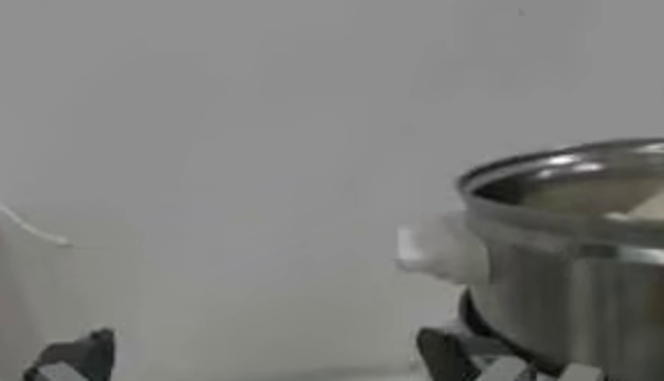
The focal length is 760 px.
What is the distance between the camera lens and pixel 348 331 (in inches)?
29.50

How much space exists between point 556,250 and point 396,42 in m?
0.404

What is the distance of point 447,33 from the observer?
697mm

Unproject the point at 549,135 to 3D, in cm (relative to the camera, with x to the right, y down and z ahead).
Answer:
(19.3, -5.0, 71.5)

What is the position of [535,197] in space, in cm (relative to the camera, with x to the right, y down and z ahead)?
(12.7, 0.4, 50.4)

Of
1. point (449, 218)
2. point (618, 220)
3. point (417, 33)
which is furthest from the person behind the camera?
point (417, 33)

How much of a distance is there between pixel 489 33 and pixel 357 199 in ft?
0.626

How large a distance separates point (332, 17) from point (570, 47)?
212 mm

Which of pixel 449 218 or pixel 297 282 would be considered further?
pixel 297 282

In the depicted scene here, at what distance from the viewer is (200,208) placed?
72.3cm

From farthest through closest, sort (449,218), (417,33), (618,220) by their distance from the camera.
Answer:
(417,33) → (449,218) → (618,220)

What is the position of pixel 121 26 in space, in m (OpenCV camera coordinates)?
(-0.198, -0.154, 0.690)

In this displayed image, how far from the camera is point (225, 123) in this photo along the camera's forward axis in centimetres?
70.8

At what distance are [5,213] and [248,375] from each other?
289 millimetres

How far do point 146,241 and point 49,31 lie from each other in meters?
0.222

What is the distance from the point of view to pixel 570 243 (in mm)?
321

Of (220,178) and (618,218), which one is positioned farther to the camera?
(220,178)

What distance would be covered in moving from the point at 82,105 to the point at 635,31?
1.655 feet

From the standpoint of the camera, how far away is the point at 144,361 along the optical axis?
0.752 m

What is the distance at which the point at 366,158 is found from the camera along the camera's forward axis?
0.717 metres

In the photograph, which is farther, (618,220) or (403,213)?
(403,213)

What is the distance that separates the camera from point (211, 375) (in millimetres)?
756

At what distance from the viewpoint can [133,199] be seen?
0.721 meters
